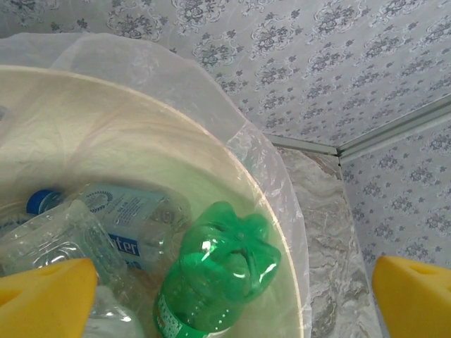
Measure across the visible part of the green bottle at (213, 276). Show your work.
Physical size ~ 5.4 cm
Opposite edges: (177, 259), (257, 296)
Size in pixels = sqrt((257 - 177)**2 + (296 - 259)**2) = 88 px
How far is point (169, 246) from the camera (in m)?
0.222
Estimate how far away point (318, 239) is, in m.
0.635
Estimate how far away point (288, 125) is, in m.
0.662
